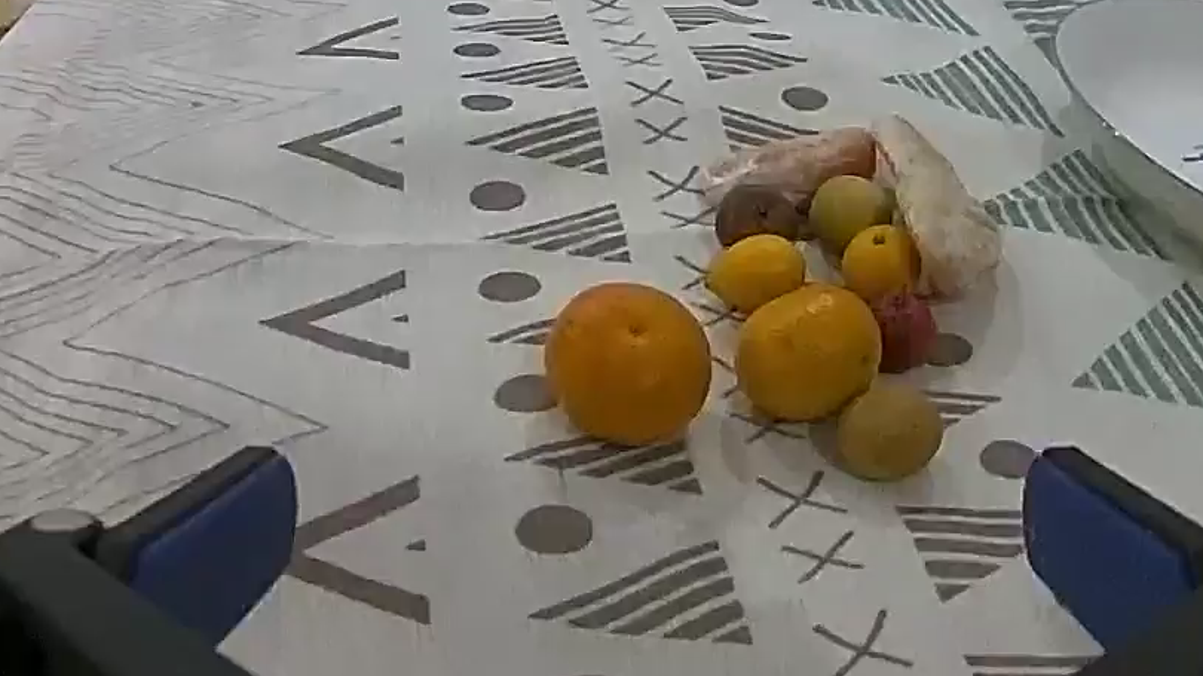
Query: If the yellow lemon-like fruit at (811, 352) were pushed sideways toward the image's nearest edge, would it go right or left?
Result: right
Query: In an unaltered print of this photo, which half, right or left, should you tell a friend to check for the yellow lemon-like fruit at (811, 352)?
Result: right
